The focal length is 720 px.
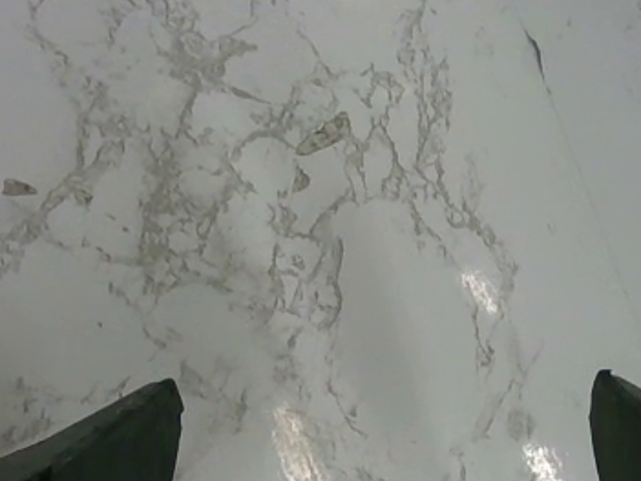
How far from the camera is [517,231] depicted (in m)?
0.29

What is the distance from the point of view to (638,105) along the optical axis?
337mm

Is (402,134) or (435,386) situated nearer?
(435,386)

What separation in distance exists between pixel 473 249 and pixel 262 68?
0.348ft

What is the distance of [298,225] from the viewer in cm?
25.9

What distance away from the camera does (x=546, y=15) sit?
0.33 m

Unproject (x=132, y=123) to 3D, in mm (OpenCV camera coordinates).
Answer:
(-61, -38, 247)

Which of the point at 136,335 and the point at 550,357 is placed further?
the point at 550,357

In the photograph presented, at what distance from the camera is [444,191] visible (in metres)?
0.28

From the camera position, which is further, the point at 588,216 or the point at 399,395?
the point at 588,216

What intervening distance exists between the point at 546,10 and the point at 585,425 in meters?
0.19

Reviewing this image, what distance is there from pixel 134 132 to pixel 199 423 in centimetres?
9.8

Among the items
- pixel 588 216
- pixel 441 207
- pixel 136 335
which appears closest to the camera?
pixel 136 335

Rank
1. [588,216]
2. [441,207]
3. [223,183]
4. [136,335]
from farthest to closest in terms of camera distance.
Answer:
[588,216], [441,207], [223,183], [136,335]

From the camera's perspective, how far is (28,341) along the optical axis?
219 mm

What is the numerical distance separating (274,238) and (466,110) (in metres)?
0.10

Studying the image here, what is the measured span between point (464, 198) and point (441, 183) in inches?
0.46

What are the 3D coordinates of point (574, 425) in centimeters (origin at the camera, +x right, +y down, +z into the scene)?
(10.4, 7.6, 28.1)

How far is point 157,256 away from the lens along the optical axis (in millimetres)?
239

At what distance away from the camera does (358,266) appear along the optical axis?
0.26m

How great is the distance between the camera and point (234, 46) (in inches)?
10.53

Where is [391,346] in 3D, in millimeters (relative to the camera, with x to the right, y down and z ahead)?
(26, 39, 260)
